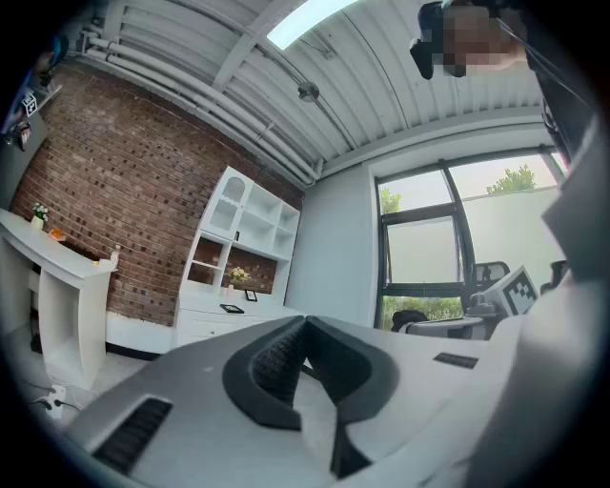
Which sits in front relative to the camera, the surface at (x=200, y=308) or the surface at (x=257, y=132)?
surface at (x=200, y=308)

does the surface at (x=399, y=283) sit closer to the lens than the surface at (x=260, y=232) does
True or false?
true

camera to the surface at (x=292, y=153) distance pls
Report lengths in feet. Just the number.
5.3

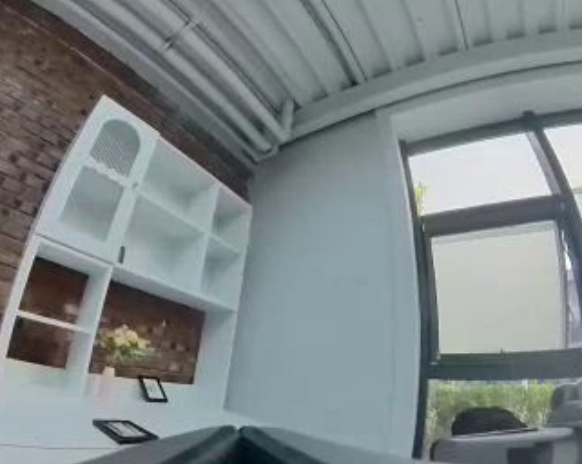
Which sits in front relative to the camera, the surface at (x=325, y=368) or the surface at (x=374, y=180)?
surface at (x=325, y=368)

camera to the surface at (x=218, y=203) distance pls
Report lengths in feet. Just the number.
5.1

